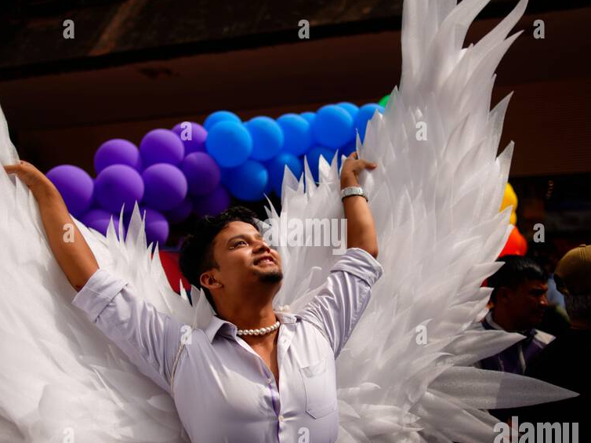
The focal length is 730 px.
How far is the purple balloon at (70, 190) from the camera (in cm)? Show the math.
Edge pixels: (52, 167), (83, 215)
True size ≈ 35.8 cm
Apparent size = √((83 - 52)² + (215 - 167)²) = 57 px
Depth = focal length × true size / apparent size = 730 × 35.8 / 57 = 458.5 cm
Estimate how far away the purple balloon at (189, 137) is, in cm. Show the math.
Edge pixels: (172, 131), (207, 131)
True size ≈ 23.7 cm
Apparent size = 207 - 172 = 35 px
Depth = focal length × true size / apparent size = 730 × 23.7 / 35 = 494.3 cm
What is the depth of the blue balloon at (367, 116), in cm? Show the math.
Edge pixels: (379, 103), (357, 136)
True size ≈ 25.7 cm
Apparent size = √((379 - 357)² + (136 - 103)²) = 40 px
Depth = focal length × true size / apparent size = 730 × 25.7 / 40 = 469.0 cm
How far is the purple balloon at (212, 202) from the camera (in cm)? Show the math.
Edge pixels: (194, 211), (228, 193)
True size ≈ 26.7 cm
Apparent size = √((228 - 194)² + (211 - 193)²) = 38 px
Depth = focal length × true size / apparent size = 730 × 26.7 / 38 = 512.9 cm
